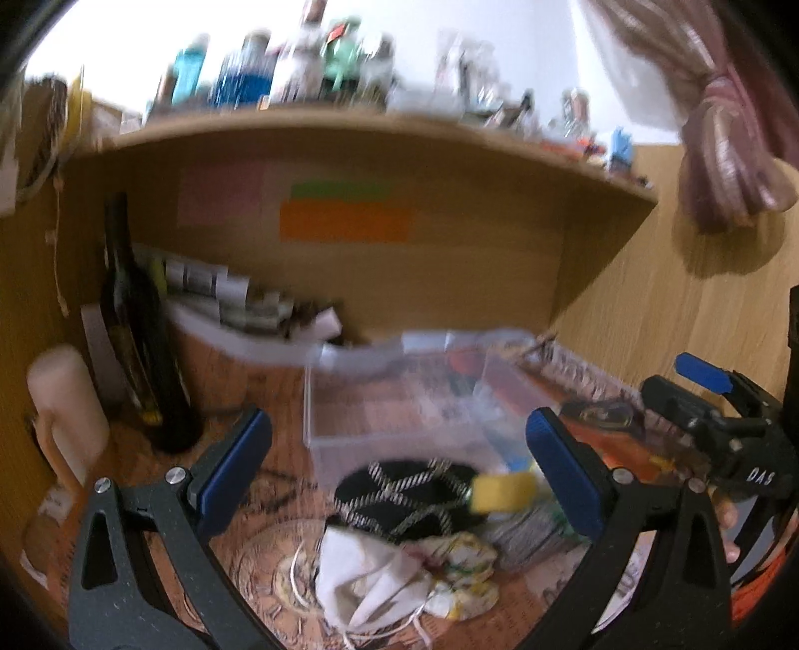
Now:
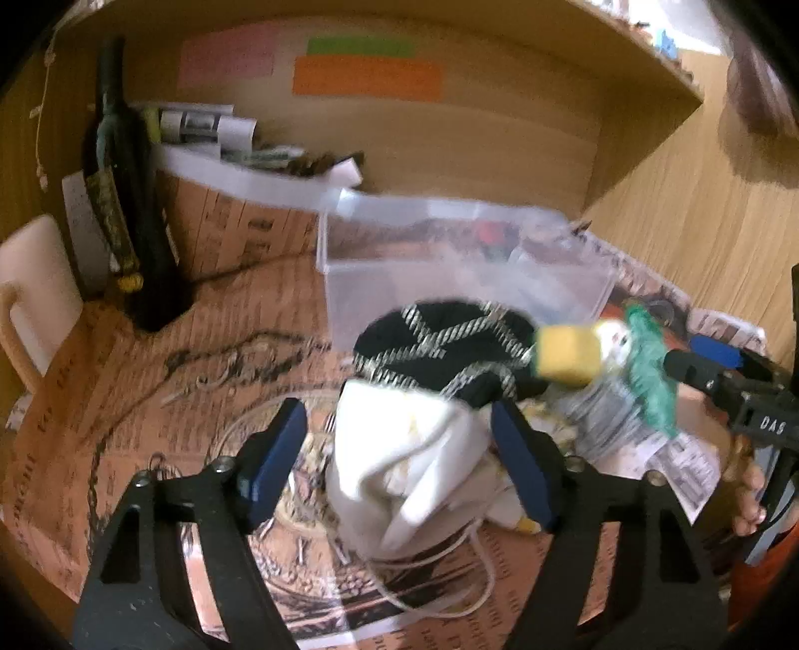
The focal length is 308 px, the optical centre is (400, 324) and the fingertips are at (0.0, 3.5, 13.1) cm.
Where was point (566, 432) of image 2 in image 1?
[487, 555]
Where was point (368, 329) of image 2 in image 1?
[344, 481]
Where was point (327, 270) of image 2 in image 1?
[310, 444]
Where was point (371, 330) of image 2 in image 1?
[346, 482]
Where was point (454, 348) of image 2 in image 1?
[409, 493]
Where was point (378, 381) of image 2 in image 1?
[350, 521]
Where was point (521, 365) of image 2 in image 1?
[463, 502]
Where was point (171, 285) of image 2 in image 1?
[184, 419]
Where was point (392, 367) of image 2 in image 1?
[361, 511]
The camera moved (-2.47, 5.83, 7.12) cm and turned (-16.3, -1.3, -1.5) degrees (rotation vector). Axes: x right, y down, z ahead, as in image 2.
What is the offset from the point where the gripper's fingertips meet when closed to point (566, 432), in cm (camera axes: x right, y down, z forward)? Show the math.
Match in image 1: (487, 555)
Lens distortion: noticeable, but triangulation still works here
Without the rotation = (487, 555) rotated by (16.3, 1.3, 1.5) degrees = (477, 442)
Shift in x = 477 − 566 = -89 px
Pixels from centre = 477 − 400 = 77 px
Depth = (focal length × move right − pixels from centre × move ahead) / shift = (308 × (-2.47) − 77 × 7.12) / (-89) = (-760.76 − 548.24) / (-89) = -1309 / (-89) = 14.7 cm
Right of the camera ≈ 9.4 cm
Down from the camera ≈ 6.1 cm
Offset = (right, down, depth) − fingertips = (9.4, 6.1, 14.7) − (0.0, 3.5, 13.1) = (9.4, 2.6, 1.6) cm
Would the fingertips close on that exact spot? no
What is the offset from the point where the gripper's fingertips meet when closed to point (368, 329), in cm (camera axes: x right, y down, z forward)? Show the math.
Match in image 1: (344, 481)
Lens distortion: too large to triangulate
Estimated depth ≈ 20.0 cm
Right of the camera = (x − centre x) × depth / focal length = (368 − 400) × 20.0 / 308 = -2.1 cm
Down from the camera = (y − centre y) × depth / focal length = (329 − 324) × 20.0 / 308 = 0.3 cm
Offset = (right, down, depth) − fingertips = (-2.1, 0.3, 20.0) − (0.0, 3.5, 13.1) = (-2.1, -3.2, 6.9) cm
Would the fingertips close on that exact spot? no
